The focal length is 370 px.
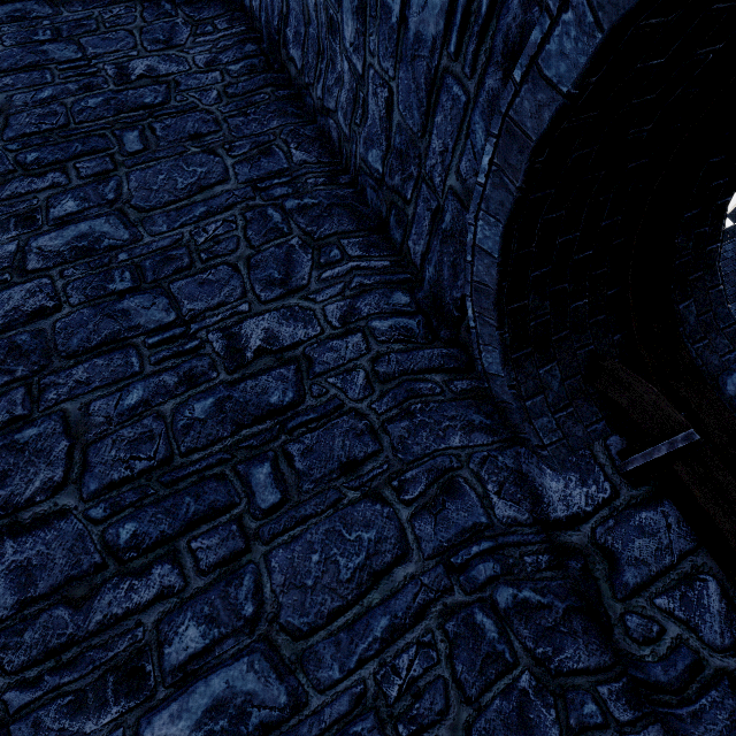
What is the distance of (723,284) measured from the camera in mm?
2945

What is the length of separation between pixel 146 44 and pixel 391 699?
638 cm

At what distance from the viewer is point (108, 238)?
3088 millimetres

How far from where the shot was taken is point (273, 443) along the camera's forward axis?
256cm

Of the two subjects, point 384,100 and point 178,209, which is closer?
point 384,100

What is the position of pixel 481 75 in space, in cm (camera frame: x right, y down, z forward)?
(55, -141, 177)

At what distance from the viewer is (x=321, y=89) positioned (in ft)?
11.4

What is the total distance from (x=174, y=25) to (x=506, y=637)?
671 cm

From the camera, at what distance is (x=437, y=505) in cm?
249

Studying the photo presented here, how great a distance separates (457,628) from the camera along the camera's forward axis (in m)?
2.23

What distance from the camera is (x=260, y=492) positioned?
2432mm

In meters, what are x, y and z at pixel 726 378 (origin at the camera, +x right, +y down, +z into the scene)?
(2.71, 0.08, 2.79)

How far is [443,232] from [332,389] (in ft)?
4.58

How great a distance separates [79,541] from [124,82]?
4404 mm

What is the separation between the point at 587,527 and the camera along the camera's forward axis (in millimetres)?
2303

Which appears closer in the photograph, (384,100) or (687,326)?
(384,100)

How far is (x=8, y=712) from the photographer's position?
1.93 metres

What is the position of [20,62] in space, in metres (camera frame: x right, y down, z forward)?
(-3.62, -3.18, 3.83)

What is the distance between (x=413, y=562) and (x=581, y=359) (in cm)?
180

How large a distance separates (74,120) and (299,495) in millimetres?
4198

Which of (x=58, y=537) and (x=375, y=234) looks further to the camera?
(x=375, y=234)

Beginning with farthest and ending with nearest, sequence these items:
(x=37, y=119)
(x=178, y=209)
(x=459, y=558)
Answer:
(x=37, y=119)
(x=178, y=209)
(x=459, y=558)

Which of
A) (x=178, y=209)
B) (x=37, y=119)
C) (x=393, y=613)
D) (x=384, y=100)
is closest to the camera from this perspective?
(x=393, y=613)
